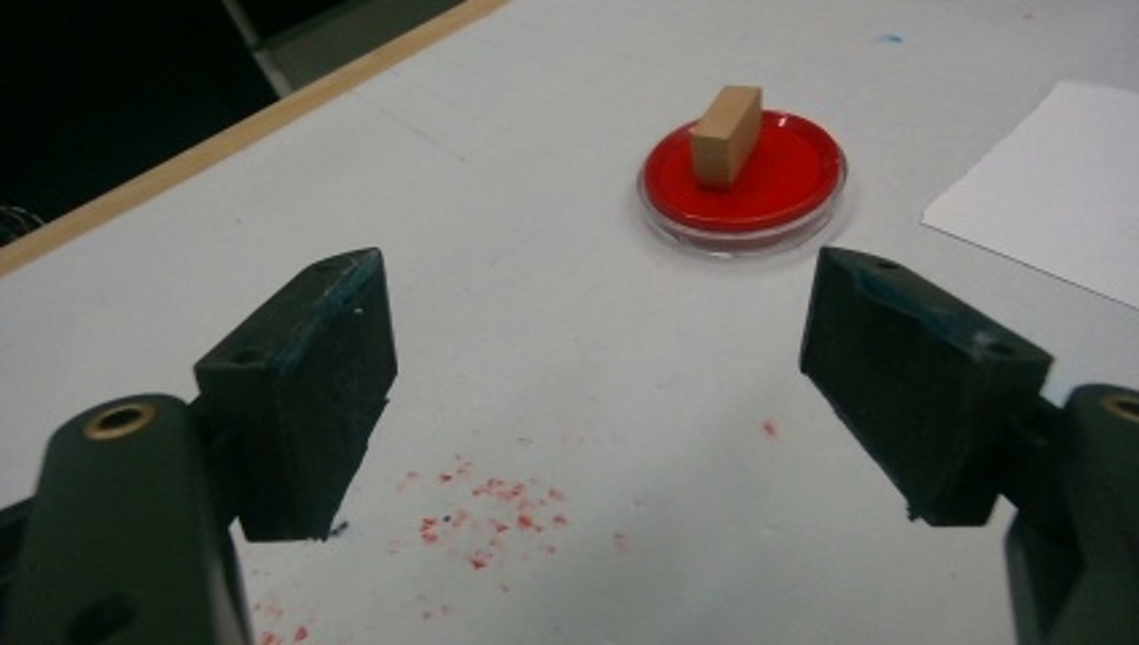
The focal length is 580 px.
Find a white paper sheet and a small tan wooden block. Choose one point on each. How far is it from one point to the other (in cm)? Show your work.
White paper sheet: pixel (1040, 205), depth ≈ 20.1 cm
Small tan wooden block: pixel (726, 133), depth ≈ 20.5 cm
Difference across the image ≈ 11.2 cm
Depth difference = 20.5 − 20.1 = 0.4 cm
Total distance = √(difference across the image² + depth difference²) = √(11.2² + 0.4²) = 11.2 cm
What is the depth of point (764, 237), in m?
0.207
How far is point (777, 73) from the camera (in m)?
0.292
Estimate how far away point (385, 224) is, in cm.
28.0
